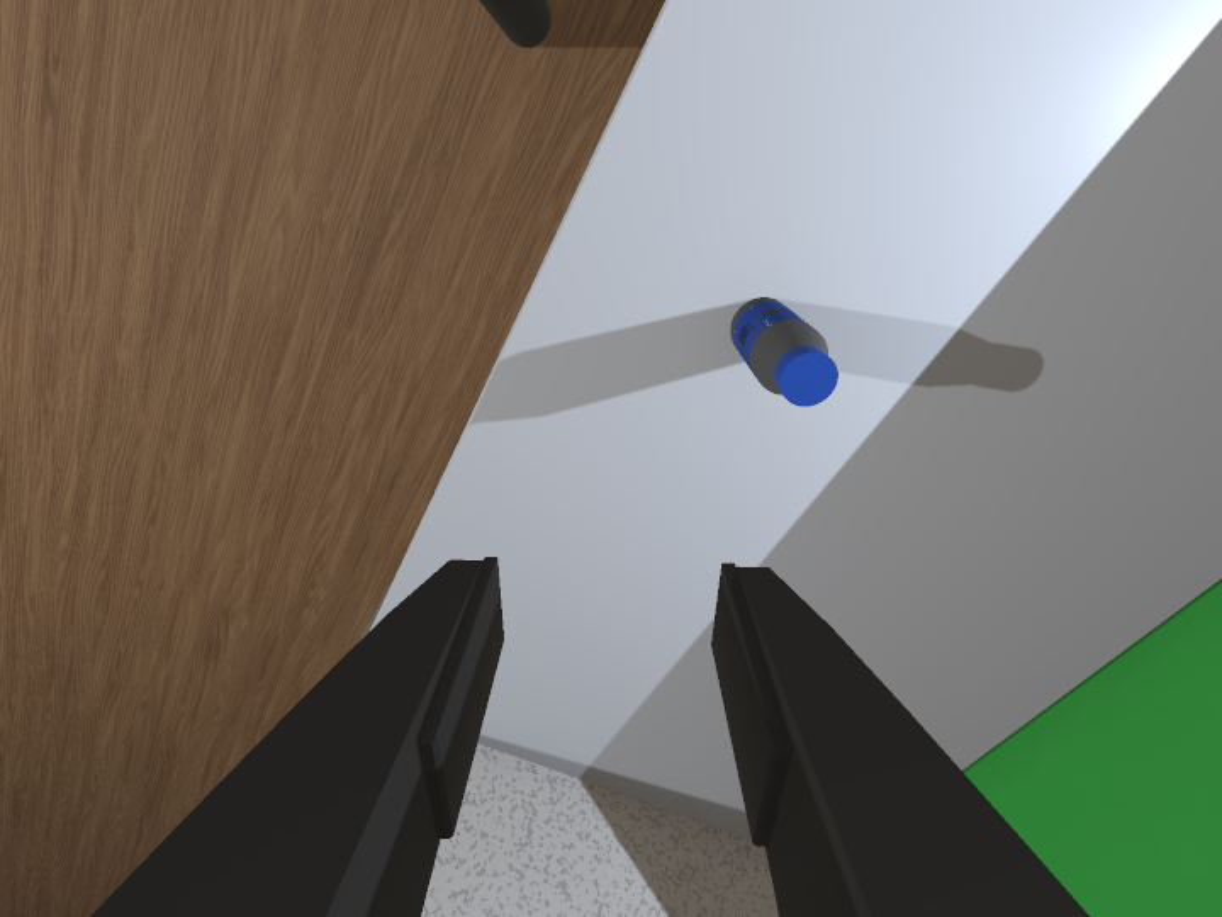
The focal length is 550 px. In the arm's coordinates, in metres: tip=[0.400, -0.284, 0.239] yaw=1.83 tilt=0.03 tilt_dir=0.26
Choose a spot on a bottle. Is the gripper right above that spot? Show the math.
Bottle: pixel (783, 352)
Where the gripper would land: (616, 279)
Error right in the image ≈ 0.092 m
Error up in the image ≈ -0.021 m
Image right, in the arm's axes = (cos(yaw), sin(yaw)) = (cos(1.83), sin(1.83)) = (-0.256, 0.967)
Image up, in the arm's axes = (-sin(yaw), cos(yaw)) = (-0.967, -0.256)
Move = error right × image right + error up × image up = 0.092 × (-0.256, 0.967) + (-0.021) × (-0.967, -0.256) = (-0.003, 0.094) m
Goal = tip + move = (0.400, -0.284) + (-0.003, 0.094) = (0.397, -0.190) m
Length of the move = √((-0.003)² + 0.094²) = 0.094 m
Lined up (within 0.02 m)? 0.094 ≥ 0.02, so no
